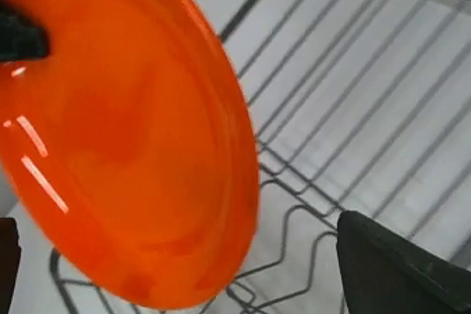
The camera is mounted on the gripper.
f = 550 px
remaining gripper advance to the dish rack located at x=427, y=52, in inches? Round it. 11
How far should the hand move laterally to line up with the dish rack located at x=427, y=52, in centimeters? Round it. 20 to the right
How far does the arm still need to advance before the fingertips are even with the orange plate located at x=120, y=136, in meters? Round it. 0.06
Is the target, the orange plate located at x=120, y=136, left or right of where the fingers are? left
